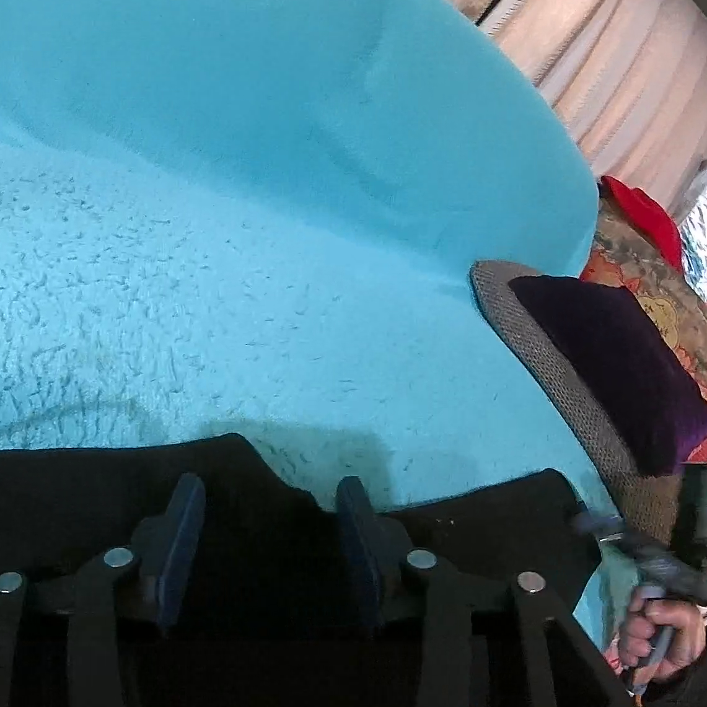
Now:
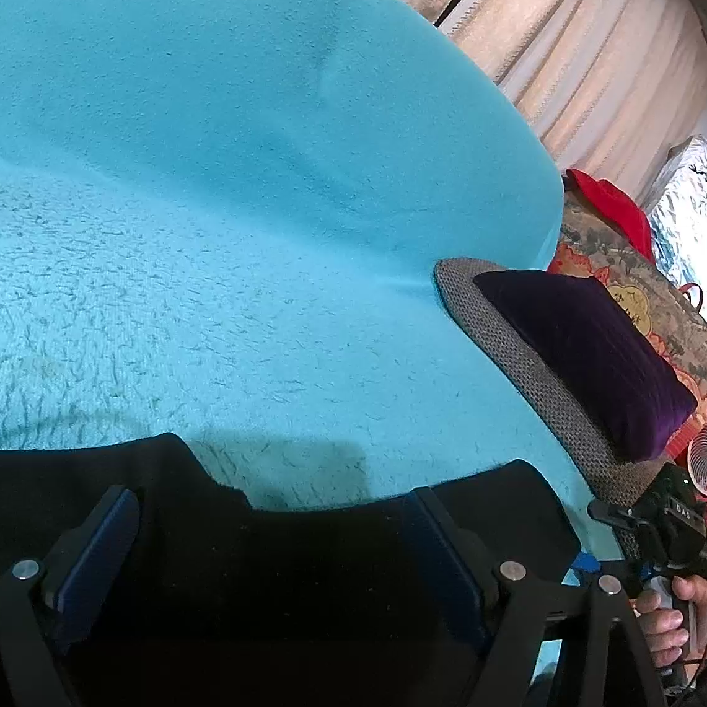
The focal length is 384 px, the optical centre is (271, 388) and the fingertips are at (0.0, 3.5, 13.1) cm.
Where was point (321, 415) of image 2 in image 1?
[372, 415]
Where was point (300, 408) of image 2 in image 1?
[352, 408]
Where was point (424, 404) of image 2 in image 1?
[464, 407]
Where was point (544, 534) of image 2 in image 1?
[567, 544]
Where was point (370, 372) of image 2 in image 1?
[414, 373]
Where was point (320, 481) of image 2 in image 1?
[373, 482]
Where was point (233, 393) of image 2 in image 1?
[290, 391]
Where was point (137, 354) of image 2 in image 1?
[194, 348]
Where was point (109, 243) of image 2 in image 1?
[158, 231]
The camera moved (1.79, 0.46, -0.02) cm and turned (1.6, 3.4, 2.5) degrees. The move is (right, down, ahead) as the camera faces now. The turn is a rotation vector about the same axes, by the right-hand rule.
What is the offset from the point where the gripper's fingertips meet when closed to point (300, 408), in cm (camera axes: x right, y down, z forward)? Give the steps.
Same point in image 1: (352, 408)
Lens distortion: small
Without the rotation = (352, 408) rotated by (-1.6, -3.4, -2.5) degrees = (330, 415)
Shift in x = 330 - 300 = 30 px
Pixels from centre = 330 - 271 = 59 px
Depth = (focal length × move right - pixels from centre × move ahead) / shift = (384 × 1.79 - 59 × (-0.02)) / 30 = (687.36 - (-1.18)) / 30 = 688.54 / 30 = 23.0 cm
Right of the camera = (x - centre x) × depth / focal length = (300 - 271) × 23.0 / 384 = 1.7 cm
Down from the camera = (y - centre y) × depth / focal length = (408 - 388) × 23.0 / 384 = 1.2 cm
From the fingertips = (right, down, depth) - fingertips = (1.7, 1.2, 23.0) - (0.0, 3.5, 13.1) = (1.7, -2.3, 9.9) cm
Would closing now pinch that exact spot? no
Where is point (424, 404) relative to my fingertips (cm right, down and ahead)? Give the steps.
Same point in image 1: (464, 407)
Lens distortion: too large to triangulate
Depth ≈ 31.7 cm
Right of the camera ≈ 13.4 cm
Down from the camera ≈ 1.3 cm
From the fingertips = (right, down, depth) - fingertips = (13.4, 1.3, 31.7) - (0.0, 3.5, 13.1) = (13.4, -2.2, 18.6) cm
Would closing now pinch that exact spot? no
